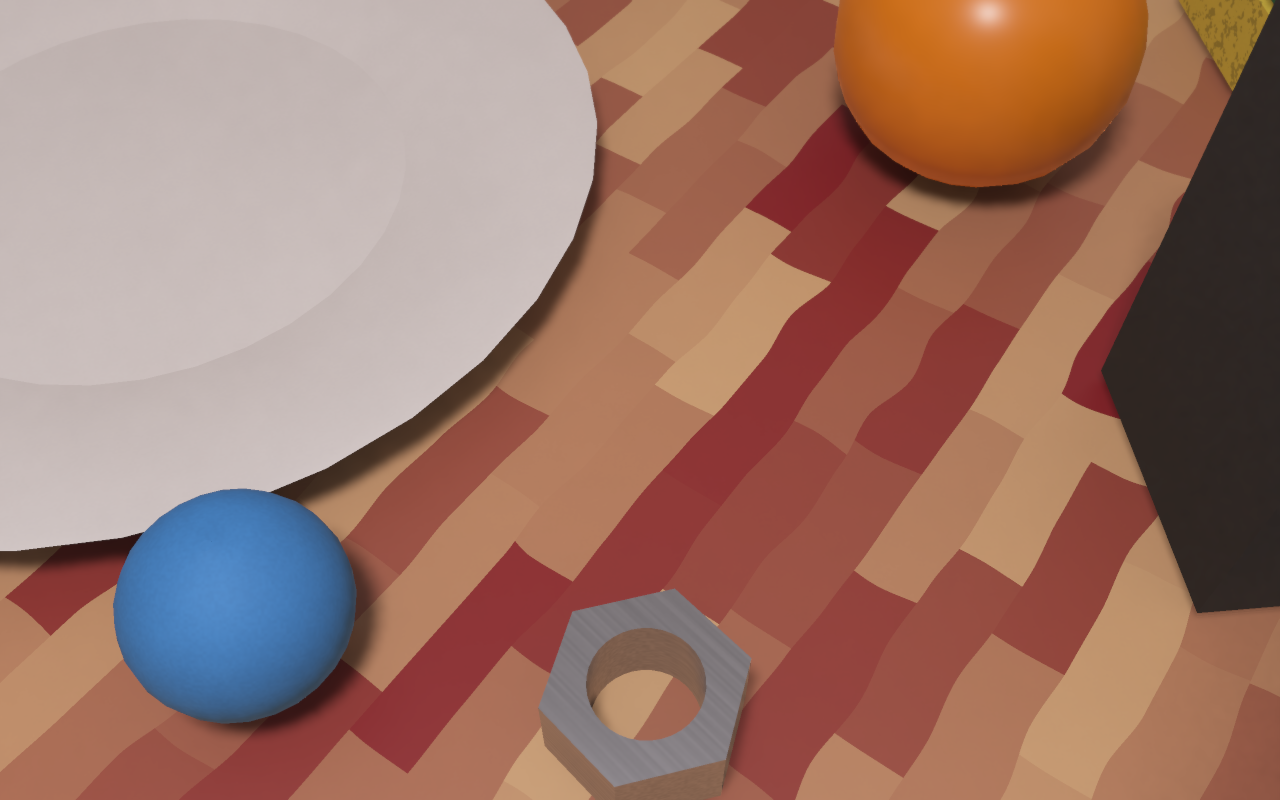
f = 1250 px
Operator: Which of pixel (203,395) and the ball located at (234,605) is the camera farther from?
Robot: Pixel (203,395)
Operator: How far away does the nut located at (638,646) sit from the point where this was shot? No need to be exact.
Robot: 22 cm
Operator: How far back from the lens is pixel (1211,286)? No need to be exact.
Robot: 22 cm
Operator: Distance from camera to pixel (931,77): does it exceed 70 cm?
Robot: Nope
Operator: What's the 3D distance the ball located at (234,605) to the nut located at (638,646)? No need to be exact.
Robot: 7 cm
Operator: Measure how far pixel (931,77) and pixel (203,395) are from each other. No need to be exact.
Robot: 17 cm
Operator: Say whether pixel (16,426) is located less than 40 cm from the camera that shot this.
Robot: Yep
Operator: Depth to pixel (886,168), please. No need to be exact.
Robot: 31 cm
